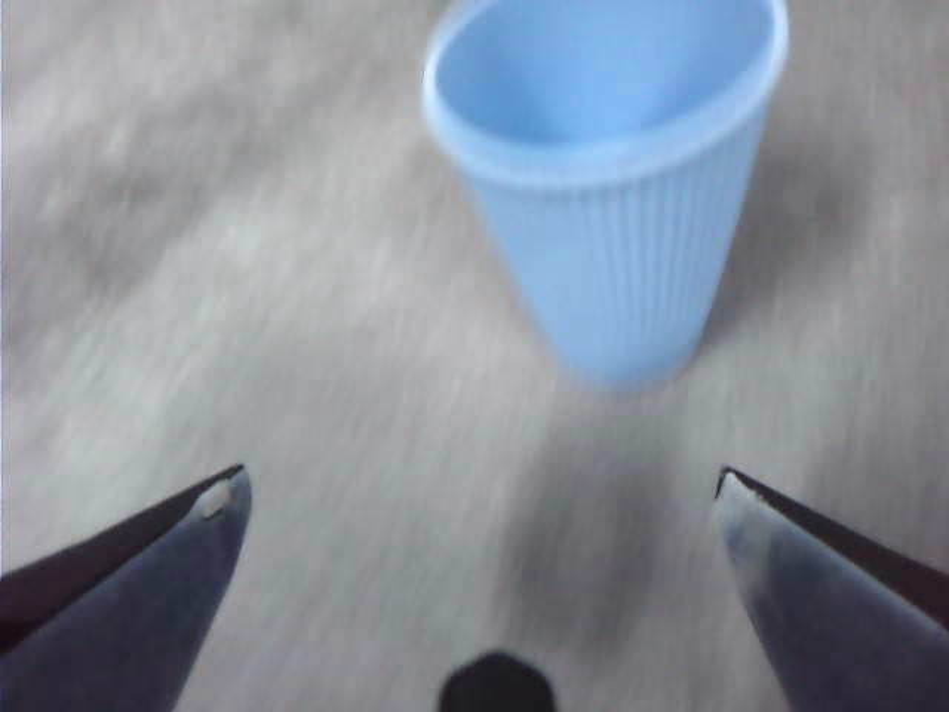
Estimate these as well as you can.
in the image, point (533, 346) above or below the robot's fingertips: above
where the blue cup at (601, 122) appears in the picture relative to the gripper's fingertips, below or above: above
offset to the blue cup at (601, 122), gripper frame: 1.4 in right, 2.5 in up and 4.2 in forward
